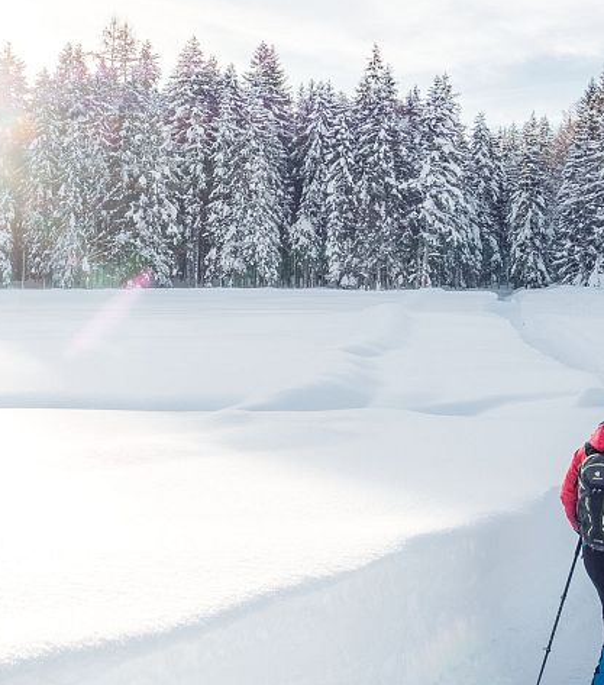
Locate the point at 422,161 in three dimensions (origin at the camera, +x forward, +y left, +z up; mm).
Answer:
(53248, -7687, 11579)

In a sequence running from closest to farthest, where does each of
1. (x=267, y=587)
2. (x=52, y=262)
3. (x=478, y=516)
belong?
(x=267, y=587) < (x=478, y=516) < (x=52, y=262)

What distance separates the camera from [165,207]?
47396 millimetres

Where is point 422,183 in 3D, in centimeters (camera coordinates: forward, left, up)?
(5263, -759, 1006)

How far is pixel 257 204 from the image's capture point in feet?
162

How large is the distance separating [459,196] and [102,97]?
22.7 meters

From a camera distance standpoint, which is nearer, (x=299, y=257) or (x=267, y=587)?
(x=267, y=587)

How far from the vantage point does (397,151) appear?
180ft

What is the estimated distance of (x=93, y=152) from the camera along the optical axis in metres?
47.0

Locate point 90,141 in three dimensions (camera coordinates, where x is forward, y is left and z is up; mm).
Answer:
(47247, 11969, 11397)

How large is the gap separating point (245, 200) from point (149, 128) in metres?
6.87

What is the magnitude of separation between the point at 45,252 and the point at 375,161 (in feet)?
68.7

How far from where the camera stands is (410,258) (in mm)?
55268

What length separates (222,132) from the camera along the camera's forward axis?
166ft

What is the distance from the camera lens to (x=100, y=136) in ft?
155

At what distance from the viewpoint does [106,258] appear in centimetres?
4777

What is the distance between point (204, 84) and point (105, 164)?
9474 mm

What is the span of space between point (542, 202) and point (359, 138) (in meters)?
19.3

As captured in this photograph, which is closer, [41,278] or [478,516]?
[478,516]

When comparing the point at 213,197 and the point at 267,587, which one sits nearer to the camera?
the point at 267,587

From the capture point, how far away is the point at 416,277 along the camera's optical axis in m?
53.6

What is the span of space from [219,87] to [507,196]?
3047 centimetres

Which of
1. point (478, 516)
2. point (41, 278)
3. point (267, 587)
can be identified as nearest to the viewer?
point (267, 587)
